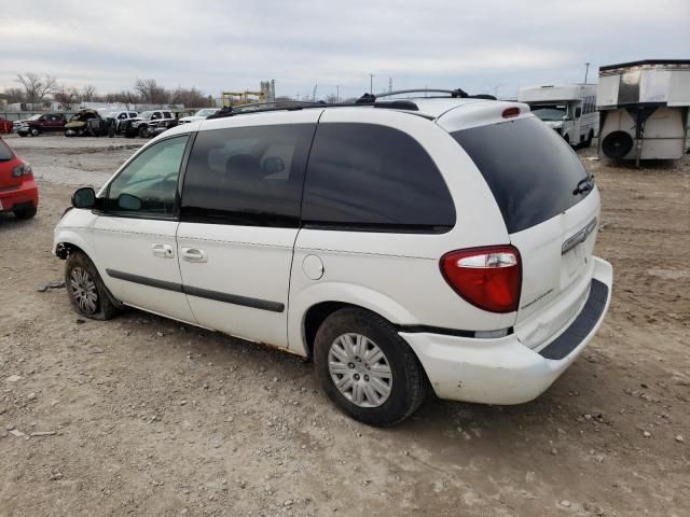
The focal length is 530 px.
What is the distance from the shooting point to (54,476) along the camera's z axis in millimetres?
2695

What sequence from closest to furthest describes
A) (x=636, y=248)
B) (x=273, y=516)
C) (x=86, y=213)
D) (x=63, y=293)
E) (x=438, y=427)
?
(x=273, y=516)
(x=438, y=427)
(x=86, y=213)
(x=63, y=293)
(x=636, y=248)

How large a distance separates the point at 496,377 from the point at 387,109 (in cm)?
150

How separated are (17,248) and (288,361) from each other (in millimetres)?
5283

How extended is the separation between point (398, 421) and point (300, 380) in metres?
0.89

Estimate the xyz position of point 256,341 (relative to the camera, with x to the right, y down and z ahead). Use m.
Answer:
(-0.58, 0.54, 3.43)

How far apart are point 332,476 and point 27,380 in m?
2.36

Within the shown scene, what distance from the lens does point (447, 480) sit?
2590 millimetres

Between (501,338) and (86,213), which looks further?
(86,213)

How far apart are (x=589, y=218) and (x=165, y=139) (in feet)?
9.38

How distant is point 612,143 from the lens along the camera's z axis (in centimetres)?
1418

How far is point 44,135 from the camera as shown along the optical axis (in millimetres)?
35562

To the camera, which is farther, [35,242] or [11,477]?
[35,242]

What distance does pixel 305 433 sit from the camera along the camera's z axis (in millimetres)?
2996

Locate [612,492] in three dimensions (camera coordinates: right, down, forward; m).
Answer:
(1.26, 1.10, 2.48)

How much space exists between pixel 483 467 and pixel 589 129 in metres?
20.7

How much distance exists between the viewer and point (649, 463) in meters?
2.67

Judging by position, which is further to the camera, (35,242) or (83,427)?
(35,242)

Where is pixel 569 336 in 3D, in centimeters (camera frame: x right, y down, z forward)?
(121, 42, 286)

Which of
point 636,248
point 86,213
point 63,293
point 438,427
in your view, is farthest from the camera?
point 636,248

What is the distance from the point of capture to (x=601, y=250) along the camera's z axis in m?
6.51

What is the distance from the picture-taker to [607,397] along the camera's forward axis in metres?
3.25

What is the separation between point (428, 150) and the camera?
2.58 meters
